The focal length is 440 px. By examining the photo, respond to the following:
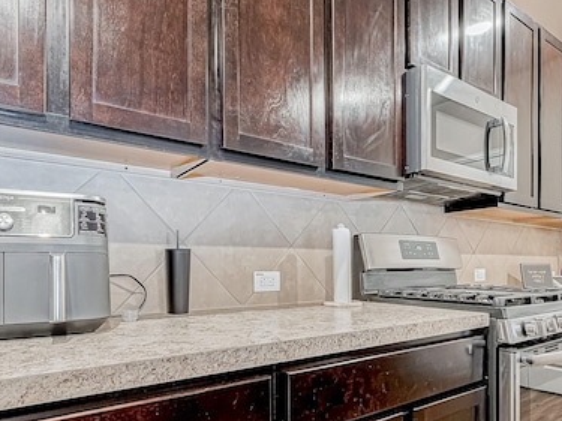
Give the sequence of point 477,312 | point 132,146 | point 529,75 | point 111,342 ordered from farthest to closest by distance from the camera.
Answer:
1. point 529,75
2. point 477,312
3. point 132,146
4. point 111,342

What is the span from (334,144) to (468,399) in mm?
929

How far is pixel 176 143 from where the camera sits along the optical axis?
1211 mm

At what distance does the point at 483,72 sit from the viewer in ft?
7.16

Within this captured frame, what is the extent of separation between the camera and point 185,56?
1.22 metres

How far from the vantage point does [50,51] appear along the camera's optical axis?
1.01 meters

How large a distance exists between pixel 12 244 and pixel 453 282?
6.53 ft

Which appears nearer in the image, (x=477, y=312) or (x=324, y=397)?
(x=324, y=397)

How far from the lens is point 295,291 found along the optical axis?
1775 millimetres

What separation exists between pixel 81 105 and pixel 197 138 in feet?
1.02

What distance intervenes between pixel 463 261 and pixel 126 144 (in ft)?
6.98

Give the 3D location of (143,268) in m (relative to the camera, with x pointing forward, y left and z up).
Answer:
(1.40, 0.45, -0.19)

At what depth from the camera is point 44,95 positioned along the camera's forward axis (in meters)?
1.00

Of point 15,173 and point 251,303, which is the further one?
point 251,303

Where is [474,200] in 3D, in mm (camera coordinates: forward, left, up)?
(2345, -986, 47)

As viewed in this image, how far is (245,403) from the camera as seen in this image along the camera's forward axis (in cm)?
89

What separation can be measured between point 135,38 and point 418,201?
1.69 metres

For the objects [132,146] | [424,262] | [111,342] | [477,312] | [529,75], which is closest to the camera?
[111,342]

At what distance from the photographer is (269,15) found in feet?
4.58

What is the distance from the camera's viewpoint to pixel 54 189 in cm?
127

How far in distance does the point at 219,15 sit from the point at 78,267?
2.65ft

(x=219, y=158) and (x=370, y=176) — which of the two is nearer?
(x=219, y=158)

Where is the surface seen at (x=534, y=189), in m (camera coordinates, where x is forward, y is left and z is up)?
(2.51, -1.37, 0.11)
